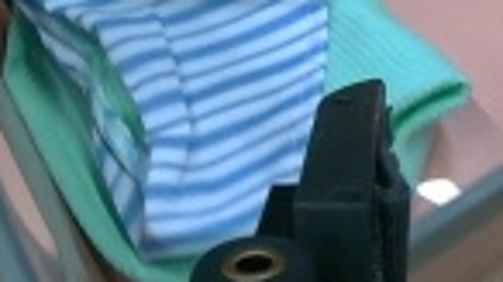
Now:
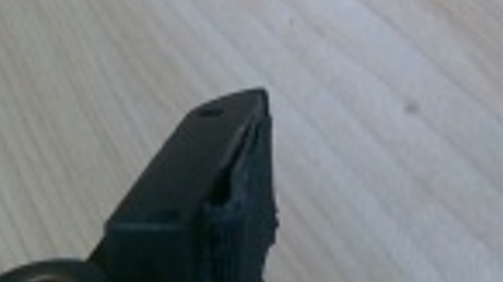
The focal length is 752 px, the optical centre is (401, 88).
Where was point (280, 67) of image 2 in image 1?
out of view
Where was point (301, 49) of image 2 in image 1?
out of view
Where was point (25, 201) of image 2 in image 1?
out of view
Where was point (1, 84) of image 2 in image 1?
out of view
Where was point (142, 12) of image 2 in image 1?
out of view
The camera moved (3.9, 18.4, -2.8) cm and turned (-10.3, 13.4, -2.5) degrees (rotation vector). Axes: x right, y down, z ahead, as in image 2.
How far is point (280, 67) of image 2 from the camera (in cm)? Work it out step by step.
Same point in image 1: out of view, so can't triangulate
Estimated depth ≈ 20.4 cm
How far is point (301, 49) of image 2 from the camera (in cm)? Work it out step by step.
Same point in image 1: out of view, so can't triangulate
Estimated depth ≈ 20.8 cm
